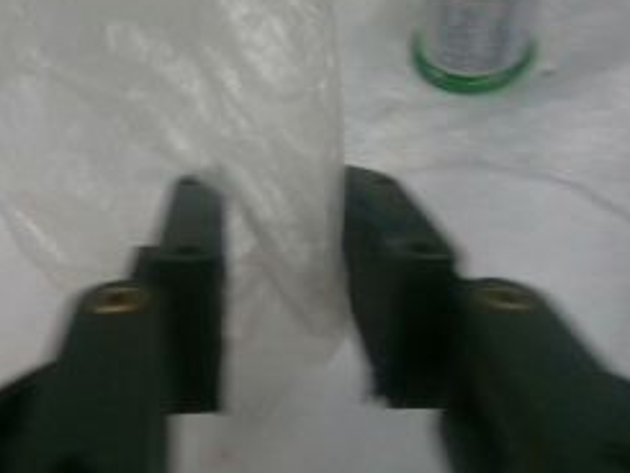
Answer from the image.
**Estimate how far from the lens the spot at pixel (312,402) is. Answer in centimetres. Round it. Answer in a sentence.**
The spot at pixel (312,402) appears at a camera distance of 14 centimetres.

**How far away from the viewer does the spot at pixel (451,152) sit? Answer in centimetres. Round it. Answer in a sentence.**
The range from the camera to the spot at pixel (451,152) is 18 centimetres.

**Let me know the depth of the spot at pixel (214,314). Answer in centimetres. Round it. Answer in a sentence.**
The spot at pixel (214,314) lies at roughly 8 centimetres from the camera.

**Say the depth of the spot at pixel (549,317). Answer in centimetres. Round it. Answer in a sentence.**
The estimated depth of the spot at pixel (549,317) from the camera is 8 centimetres.

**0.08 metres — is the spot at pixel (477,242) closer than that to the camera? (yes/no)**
no

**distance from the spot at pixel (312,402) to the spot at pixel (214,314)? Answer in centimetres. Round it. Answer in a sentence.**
Taking depth into account, the spot at pixel (312,402) and the spot at pixel (214,314) are 7 centimetres apart.

